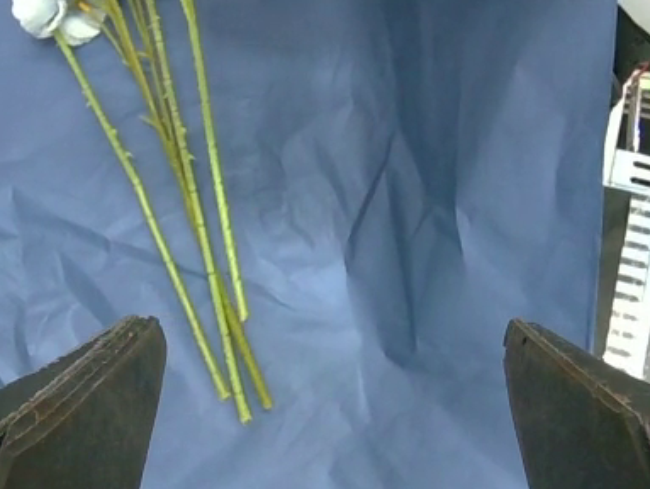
the surface at (476, 449) → the surface at (535, 314) length: 3.3 in
distance from camera to the surface at (476, 449): 13.9 in
depth reading for the surface at (442, 399): 14.6 in
greater camera distance (the surface at (535, 314), the surface at (141, 420)): The surface at (535, 314)
lens-to-surface at (515, 367) distance: 5.5 in
lens-to-surface at (111, 4) distance: 17.5 in
the surface at (56, 231) z-depth: 17.0 in
